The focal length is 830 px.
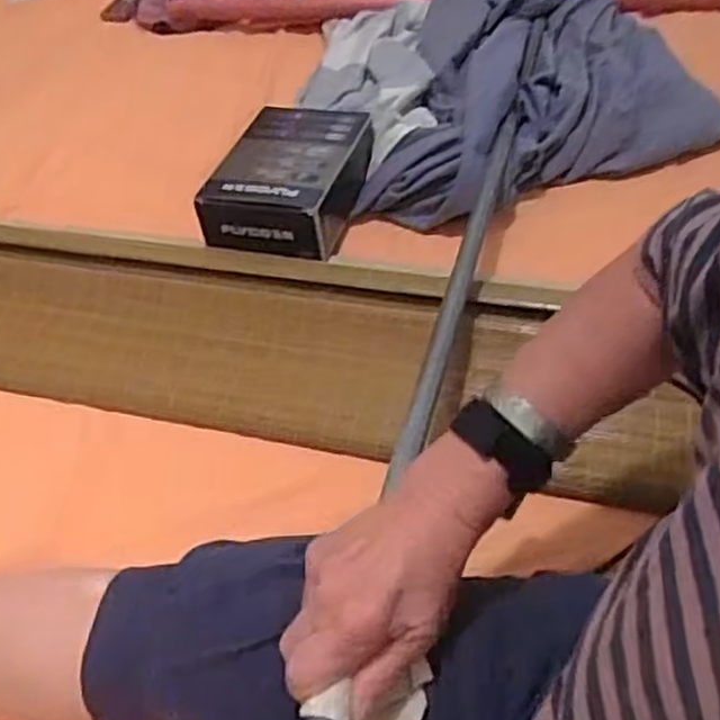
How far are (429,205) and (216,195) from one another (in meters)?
0.227

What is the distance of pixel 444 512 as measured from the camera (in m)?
0.467

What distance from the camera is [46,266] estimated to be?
87.6cm

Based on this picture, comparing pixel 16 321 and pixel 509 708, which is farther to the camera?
pixel 16 321

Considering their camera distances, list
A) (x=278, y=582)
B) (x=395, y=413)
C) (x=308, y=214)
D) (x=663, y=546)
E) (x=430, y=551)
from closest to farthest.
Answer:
(x=663, y=546), (x=430, y=551), (x=278, y=582), (x=395, y=413), (x=308, y=214)

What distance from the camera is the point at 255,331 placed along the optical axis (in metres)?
0.797

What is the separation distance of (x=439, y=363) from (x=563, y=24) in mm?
605

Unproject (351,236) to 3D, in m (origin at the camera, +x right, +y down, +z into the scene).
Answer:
(-0.009, -0.135, 0.901)

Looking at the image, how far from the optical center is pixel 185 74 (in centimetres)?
125.1

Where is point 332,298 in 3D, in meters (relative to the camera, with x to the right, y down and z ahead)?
(-0.027, -0.059, 0.797)

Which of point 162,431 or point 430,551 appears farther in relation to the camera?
point 162,431

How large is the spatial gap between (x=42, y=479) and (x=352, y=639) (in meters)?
0.419

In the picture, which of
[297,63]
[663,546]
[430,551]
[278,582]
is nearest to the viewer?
[663,546]

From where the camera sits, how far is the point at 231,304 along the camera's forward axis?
2.662 ft

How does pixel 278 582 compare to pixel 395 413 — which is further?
pixel 395 413

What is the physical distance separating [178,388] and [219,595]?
0.926 ft

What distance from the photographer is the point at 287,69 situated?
1271 millimetres

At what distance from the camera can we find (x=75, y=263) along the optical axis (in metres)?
0.876

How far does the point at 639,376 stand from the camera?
472mm

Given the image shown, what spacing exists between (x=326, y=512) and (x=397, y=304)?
20.9cm

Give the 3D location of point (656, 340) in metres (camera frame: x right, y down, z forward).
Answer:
(0.168, -0.011, 0.466)

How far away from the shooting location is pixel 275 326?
796mm

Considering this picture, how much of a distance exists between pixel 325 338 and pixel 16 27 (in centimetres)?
95.9
